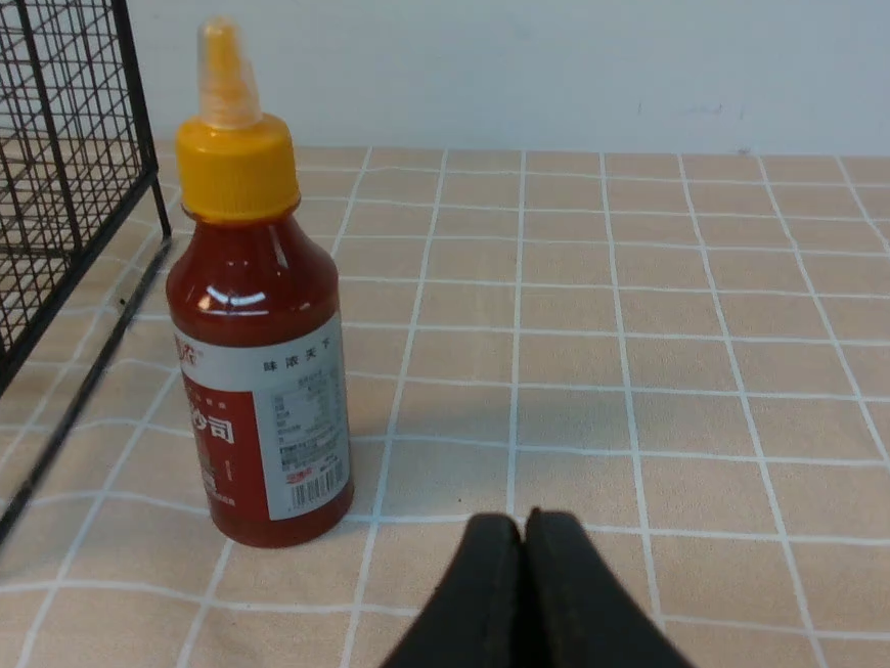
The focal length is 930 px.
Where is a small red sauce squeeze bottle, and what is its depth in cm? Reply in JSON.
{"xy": [253, 276], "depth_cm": 25.3}
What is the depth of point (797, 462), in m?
0.353
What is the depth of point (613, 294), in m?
0.444
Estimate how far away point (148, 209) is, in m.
0.495
